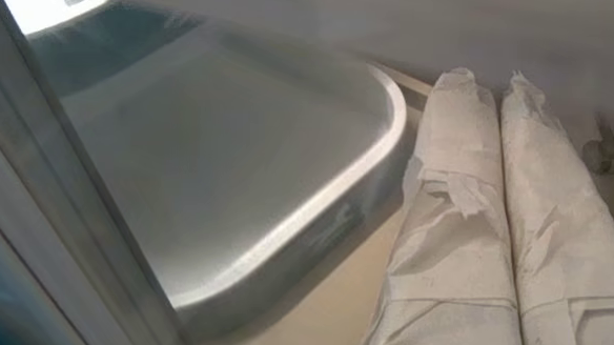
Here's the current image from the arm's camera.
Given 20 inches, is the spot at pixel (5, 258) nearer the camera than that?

yep

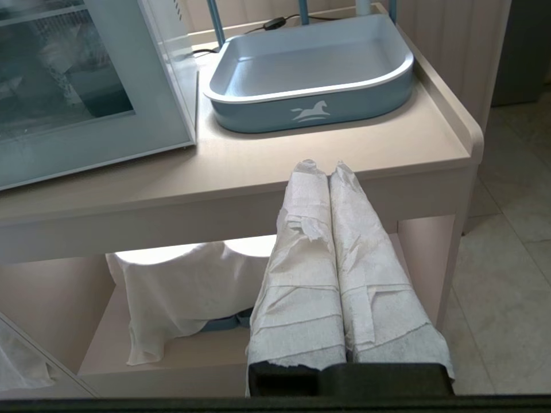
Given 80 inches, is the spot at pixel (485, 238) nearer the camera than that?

yep

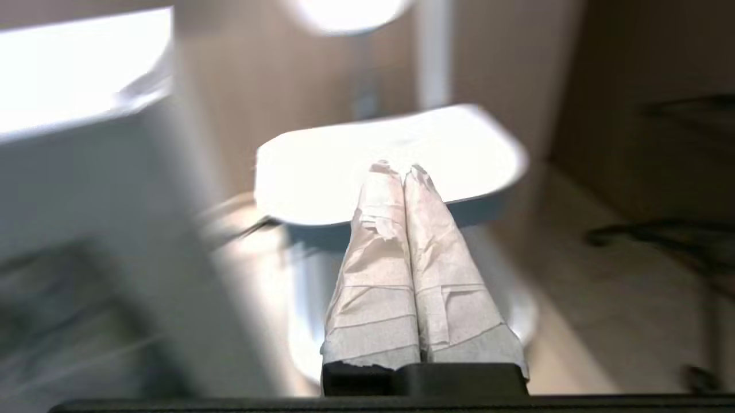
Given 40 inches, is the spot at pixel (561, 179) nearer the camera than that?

nope

